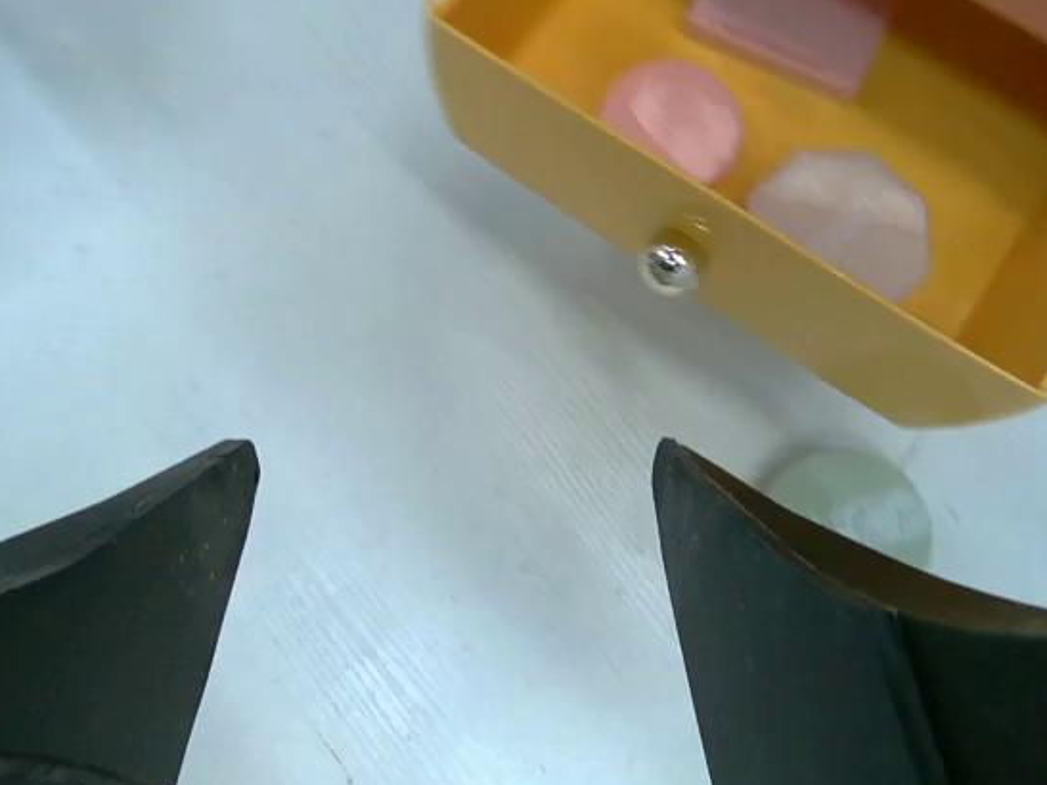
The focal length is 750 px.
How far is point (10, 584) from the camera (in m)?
0.08
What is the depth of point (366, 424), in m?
0.39
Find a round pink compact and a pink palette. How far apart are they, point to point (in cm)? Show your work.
Round pink compact: pixel (668, 106), depth ≈ 28.3 cm
Pink palette: pixel (793, 10), depth ≈ 29.7 cm
Gap across the image ≈ 7.0 cm
Depth gap = 29.7 - 28.3 = 1.4 cm
Straight-line distance = √(gap across the image² + depth gap²) = √(7.0² + 1.4²) = 7.1 cm
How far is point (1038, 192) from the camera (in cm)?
28.7
